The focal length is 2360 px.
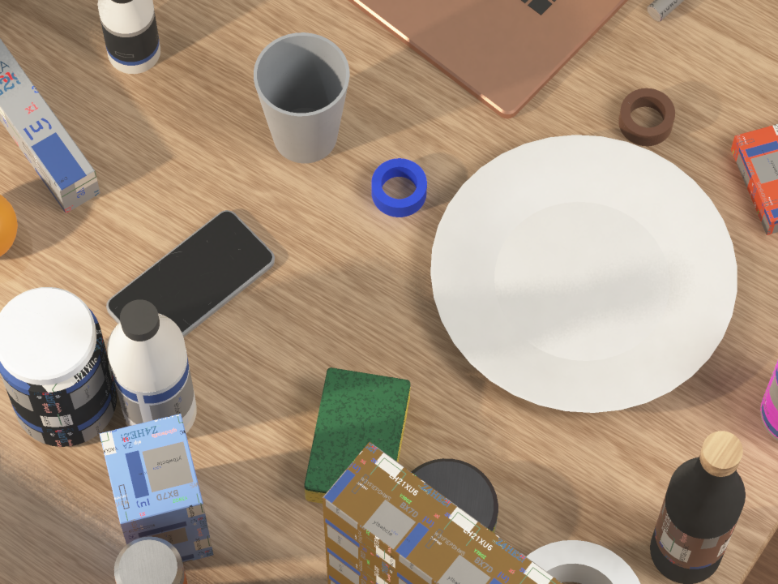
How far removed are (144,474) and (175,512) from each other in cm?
3.9

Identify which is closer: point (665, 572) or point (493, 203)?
point (665, 572)

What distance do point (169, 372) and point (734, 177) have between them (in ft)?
1.835

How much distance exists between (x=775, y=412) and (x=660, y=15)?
16.25 inches

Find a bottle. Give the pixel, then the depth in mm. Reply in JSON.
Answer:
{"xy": [151, 367], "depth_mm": 1863}

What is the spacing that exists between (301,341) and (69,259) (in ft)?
0.718

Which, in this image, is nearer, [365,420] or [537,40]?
[365,420]

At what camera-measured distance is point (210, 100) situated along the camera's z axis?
2.136 m

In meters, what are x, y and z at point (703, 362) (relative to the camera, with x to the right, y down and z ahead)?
(0.267, 0.060, 2.002)

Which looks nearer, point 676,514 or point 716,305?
point 676,514

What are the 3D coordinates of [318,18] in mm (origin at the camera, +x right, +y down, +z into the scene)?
(-65, -252, 2172)

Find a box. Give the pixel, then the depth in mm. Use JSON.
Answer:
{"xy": [157, 485], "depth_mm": 1844}

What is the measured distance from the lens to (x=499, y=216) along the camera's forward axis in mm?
2077

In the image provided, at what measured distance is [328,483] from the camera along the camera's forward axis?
76.62 inches

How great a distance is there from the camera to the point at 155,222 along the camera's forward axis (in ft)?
6.836

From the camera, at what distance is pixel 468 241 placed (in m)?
2.062

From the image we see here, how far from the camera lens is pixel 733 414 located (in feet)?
6.592

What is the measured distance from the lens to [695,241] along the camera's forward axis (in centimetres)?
206.2

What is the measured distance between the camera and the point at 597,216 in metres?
2.083
